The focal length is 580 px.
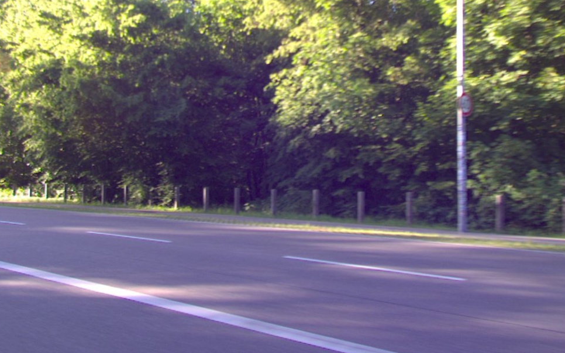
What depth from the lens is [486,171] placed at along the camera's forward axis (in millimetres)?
16212

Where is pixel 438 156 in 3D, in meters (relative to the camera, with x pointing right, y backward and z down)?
(4.58, -17.07, -0.57)

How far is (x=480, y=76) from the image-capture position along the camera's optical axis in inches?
596

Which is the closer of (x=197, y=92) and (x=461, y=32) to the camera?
(x=461, y=32)

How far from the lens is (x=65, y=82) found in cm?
2089

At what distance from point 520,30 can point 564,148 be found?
3.29 meters

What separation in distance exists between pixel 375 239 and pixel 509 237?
3.29 meters

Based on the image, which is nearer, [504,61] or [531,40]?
[531,40]

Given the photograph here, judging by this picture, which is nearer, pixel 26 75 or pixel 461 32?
pixel 461 32

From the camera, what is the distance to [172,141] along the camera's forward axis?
22.4 m

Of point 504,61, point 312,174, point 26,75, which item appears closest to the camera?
point 504,61

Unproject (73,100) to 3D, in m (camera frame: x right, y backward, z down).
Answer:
(-7.50, -20.90, -2.67)

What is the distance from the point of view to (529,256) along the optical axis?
889cm

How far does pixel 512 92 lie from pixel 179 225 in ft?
29.3

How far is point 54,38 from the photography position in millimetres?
25807

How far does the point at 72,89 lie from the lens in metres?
20.8

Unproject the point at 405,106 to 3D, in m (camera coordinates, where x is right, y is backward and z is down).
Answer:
(3.64, -17.26, -2.01)

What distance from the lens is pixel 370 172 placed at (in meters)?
18.1

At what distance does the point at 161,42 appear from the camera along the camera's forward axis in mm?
22590

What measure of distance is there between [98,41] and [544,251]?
19.0 m

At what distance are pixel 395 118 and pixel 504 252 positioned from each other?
7.86m

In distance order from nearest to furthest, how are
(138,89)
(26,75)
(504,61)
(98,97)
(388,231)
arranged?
(388,231), (504,61), (98,97), (138,89), (26,75)

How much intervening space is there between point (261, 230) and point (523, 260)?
6.15m
